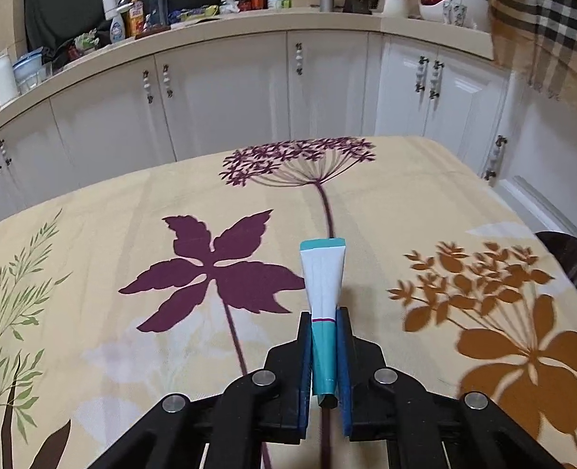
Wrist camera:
range to point column 268, row 315 (cm):
16.7
range to point column 146, row 243 (cm):
22.5
range to point column 155, row 272 (cm):
20.0
range to point column 333, row 279 (cm):
13.1
range to point column 530, row 324 (cm):
13.6
range to point column 341, row 29 (cm):
81.8
